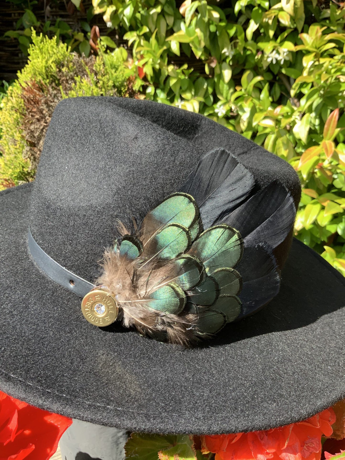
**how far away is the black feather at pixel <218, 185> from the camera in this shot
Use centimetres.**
33.1 centimetres.

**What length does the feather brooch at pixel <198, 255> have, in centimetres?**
14.0 centimetres.

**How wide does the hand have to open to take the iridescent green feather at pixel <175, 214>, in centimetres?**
3.1 centimetres.

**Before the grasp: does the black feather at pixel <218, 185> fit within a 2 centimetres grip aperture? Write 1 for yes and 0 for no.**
0

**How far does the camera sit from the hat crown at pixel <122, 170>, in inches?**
13.2 inches.

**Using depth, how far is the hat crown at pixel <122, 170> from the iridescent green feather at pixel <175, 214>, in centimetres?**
4.5 centimetres.

